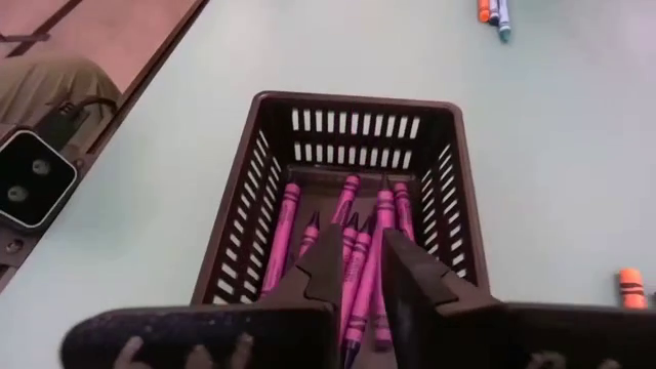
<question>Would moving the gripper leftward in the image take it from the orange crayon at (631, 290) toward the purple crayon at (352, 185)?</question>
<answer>Yes</answer>
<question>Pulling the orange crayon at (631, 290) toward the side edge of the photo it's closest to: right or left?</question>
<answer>Right</answer>
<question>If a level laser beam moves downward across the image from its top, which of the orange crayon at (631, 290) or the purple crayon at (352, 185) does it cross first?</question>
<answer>The purple crayon</answer>
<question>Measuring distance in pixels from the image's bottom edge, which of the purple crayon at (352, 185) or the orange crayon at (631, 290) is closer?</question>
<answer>The orange crayon</answer>
